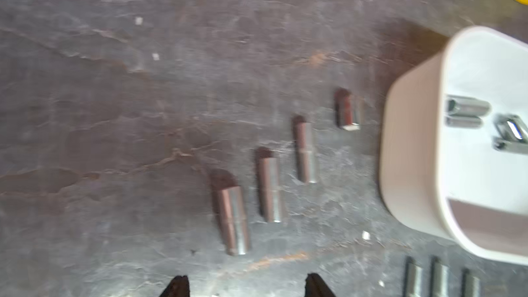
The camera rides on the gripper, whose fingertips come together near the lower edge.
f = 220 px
Q: What's the spacing between the jaw tips and the shorter socket at (x=269, y=167)?
Options: 24 millimeters | 48 millimeters | 94 millimeters
A: 94 millimeters
Q: What's the spacing between the jaw tips and the long silver socket at (x=234, y=228)?
Options: 130 millimeters | 34 millimeters | 67 millimeters | 254 millimeters
A: 67 millimeters
Q: What's the spacing between the jaw tips and the slim socket at (x=440, y=269)?
Options: 229 millimeters | 63 millimeters | 120 millimeters
A: 229 millimeters
